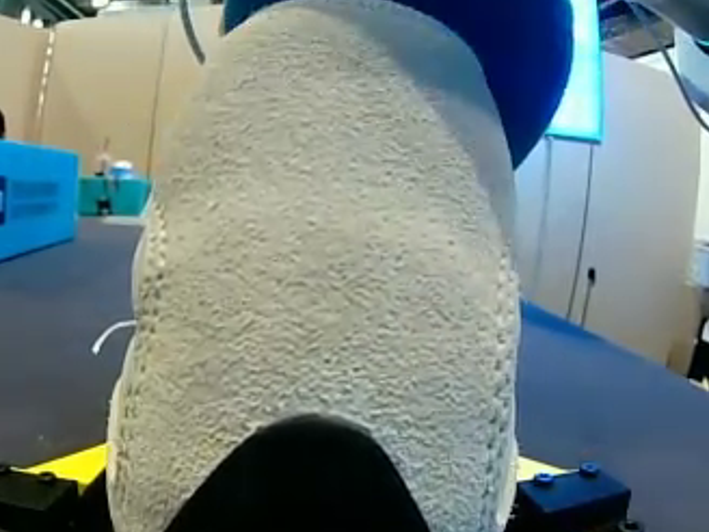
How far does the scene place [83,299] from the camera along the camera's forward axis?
327 millimetres

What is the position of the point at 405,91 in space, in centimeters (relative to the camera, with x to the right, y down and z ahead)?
(0.9, -3.0, 7.6)

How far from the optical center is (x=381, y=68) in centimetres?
7.6

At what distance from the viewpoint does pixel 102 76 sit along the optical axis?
2161mm

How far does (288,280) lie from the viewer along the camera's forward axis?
0.214 feet

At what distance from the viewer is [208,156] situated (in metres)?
0.070

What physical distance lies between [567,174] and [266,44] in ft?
8.196

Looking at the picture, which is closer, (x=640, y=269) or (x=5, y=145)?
(x=5, y=145)

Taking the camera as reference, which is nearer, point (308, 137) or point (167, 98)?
point (308, 137)

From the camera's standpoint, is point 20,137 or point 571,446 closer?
point 571,446

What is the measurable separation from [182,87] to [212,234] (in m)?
2.482

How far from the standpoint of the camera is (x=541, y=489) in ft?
0.278

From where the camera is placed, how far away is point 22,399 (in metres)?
0.160

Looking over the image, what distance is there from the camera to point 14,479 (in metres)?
0.066

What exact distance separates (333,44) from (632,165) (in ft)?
9.014

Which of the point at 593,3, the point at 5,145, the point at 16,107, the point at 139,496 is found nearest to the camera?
the point at 139,496

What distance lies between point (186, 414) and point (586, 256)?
2596 millimetres

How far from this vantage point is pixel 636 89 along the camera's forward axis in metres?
2.165

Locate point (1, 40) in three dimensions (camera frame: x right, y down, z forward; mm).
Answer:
(-1968, -1330, 1793)

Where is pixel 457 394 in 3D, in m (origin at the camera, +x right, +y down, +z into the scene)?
(0.016, 0.019, 0.066)

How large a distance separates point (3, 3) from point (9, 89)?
3782 millimetres

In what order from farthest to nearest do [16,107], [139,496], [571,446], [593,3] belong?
1. [16,107]
2. [593,3]
3. [571,446]
4. [139,496]
